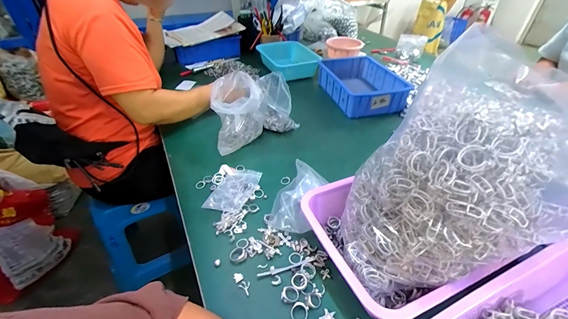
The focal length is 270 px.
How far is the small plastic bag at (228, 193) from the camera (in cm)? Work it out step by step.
Edge pixels: (201, 207), (261, 173)
Physical span ≈ 14.0 cm
Span in the image = sqrt((261 - 201)^2 + (207 - 173)^2) = 69 px
Depth = focal length * physical span / span in the image = 270 * 14.0 / 69 = 54.8 cm
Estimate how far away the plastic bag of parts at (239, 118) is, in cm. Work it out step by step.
Edge pixels: (231, 72), (244, 146)
Physical span ≈ 18.6 cm
Span in the image = sqrt((244 - 231)^2 + (146 - 72)^2) = 75 px
Depth = focal length * physical span / span in the image = 270 * 18.6 / 75 = 67.0 cm
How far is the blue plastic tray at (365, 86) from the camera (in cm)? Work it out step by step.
Edge pixels: (324, 90), (408, 82)
Physical span ≈ 28.4 cm
Span in the image = sqrt((408 - 324)^2 + (90 - 82)^2) = 84 px
Depth = focal length * physical span / span in the image = 270 * 28.4 / 84 = 91.3 cm
